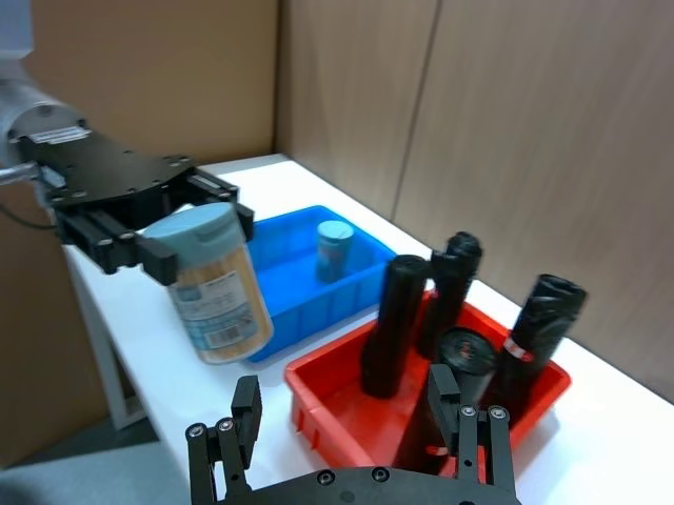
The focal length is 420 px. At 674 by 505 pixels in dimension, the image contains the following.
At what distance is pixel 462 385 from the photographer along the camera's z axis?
0.28m

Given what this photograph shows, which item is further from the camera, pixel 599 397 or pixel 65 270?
pixel 65 270

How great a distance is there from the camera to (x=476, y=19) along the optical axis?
0.55m

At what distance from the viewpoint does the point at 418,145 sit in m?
0.68

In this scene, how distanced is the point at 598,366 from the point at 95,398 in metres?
1.07

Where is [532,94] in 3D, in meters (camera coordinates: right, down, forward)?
(0.250, -0.202, 0.521)

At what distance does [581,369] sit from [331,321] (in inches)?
12.90

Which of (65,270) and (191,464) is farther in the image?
(65,270)

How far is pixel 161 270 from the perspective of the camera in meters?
0.20

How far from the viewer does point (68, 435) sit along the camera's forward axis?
3.340 feet

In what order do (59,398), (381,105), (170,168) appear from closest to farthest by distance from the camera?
(170,168) < (381,105) < (59,398)

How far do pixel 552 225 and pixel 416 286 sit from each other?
0.29 meters

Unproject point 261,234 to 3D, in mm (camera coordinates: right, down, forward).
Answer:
(-105, -27, 595)

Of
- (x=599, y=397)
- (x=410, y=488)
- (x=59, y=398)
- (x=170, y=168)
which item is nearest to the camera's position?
(x=410, y=488)

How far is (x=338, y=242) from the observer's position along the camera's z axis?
55.8 cm

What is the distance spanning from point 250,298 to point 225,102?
741 millimetres

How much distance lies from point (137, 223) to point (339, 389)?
29.3cm

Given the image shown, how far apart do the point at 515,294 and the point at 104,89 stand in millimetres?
755

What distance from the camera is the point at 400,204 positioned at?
74.9 cm

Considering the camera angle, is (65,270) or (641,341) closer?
(641,341)

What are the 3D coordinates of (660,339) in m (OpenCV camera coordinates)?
(0.386, 0.102, 0.487)

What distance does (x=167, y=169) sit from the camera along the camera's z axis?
252 mm

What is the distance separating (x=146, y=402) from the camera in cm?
41.6
